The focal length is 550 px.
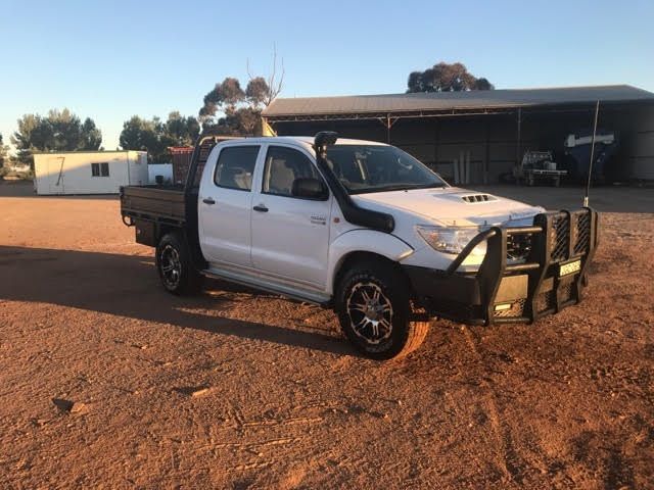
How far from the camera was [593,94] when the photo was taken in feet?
107

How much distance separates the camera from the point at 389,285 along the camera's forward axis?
4484 mm

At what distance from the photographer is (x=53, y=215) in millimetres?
19453

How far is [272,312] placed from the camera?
6.26 metres

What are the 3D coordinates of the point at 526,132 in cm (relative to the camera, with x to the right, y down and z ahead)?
(1307, -739, 3594)

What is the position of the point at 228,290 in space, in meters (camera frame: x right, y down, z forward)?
(-1.32, 0.61, 7.36)

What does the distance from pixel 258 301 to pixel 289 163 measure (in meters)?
1.99

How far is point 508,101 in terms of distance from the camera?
31984 millimetres

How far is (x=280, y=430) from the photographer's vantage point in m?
3.57

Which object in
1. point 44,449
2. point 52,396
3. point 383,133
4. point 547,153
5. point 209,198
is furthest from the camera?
point 383,133

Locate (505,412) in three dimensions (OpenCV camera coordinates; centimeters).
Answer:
(123, 116, 380)

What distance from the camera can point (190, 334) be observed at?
5.54 meters

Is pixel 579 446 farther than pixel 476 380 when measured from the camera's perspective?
No

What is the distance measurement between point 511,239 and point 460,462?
5.99ft

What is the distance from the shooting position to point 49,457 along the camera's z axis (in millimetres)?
3246

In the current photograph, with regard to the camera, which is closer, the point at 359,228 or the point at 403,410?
the point at 403,410

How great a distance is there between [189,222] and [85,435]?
3.56 metres

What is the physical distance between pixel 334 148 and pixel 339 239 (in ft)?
3.75

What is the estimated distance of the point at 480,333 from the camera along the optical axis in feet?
18.1

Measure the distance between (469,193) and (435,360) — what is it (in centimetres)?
158

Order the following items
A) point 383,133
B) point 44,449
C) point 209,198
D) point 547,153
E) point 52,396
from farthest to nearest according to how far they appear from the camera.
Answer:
point 383,133, point 547,153, point 209,198, point 52,396, point 44,449

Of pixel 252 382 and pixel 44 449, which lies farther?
pixel 252 382

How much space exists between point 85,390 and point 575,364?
13.0ft
